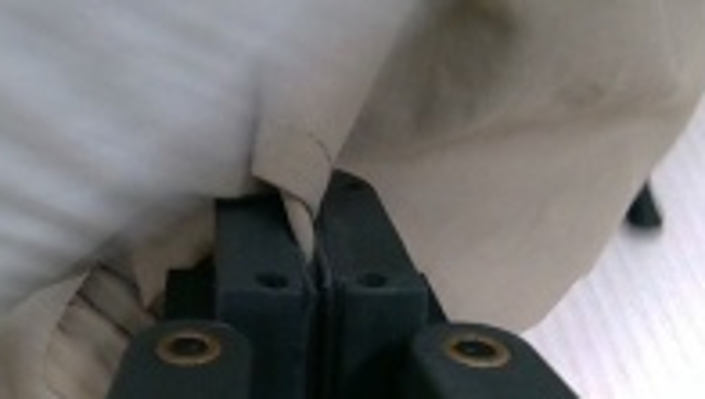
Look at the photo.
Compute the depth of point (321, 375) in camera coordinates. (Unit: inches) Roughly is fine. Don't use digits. Three inches
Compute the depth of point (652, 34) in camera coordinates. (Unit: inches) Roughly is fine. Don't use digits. Five inches
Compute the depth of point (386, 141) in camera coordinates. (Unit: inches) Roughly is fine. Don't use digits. Five inches
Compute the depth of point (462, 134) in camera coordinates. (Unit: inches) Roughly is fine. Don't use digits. Five inches
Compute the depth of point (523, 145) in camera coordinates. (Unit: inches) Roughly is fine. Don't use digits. Five inches
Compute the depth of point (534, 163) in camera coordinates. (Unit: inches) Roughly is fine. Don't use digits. Five inches
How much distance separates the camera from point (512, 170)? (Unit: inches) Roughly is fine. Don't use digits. Five inches
